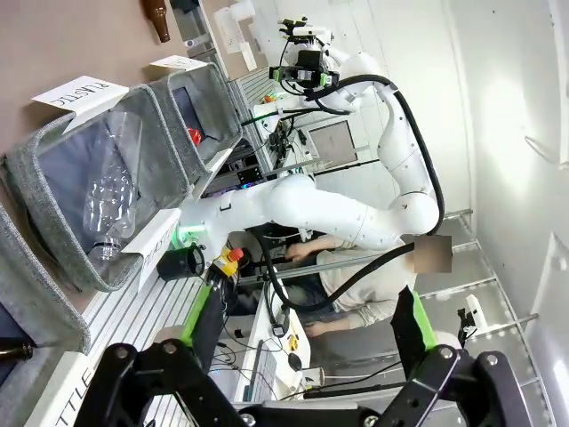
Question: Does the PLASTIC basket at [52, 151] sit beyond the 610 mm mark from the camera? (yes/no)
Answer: No.

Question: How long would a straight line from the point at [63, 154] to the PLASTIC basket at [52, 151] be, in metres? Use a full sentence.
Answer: Measured point to point, the point at [63, 154] and the PLASTIC basket at [52, 151] are 0.021 m apart.

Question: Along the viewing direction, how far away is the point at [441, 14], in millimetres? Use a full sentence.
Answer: The estimated depth of the point at [441, 14] from the camera is 2589 mm.

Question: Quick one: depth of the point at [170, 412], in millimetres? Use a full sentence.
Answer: The point at [170, 412] lies at roughly 663 mm from the camera.

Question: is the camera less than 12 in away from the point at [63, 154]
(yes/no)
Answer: No.

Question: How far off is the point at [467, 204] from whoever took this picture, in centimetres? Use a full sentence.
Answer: The distance between the lens and the point at [467, 204] is 356.7 cm.

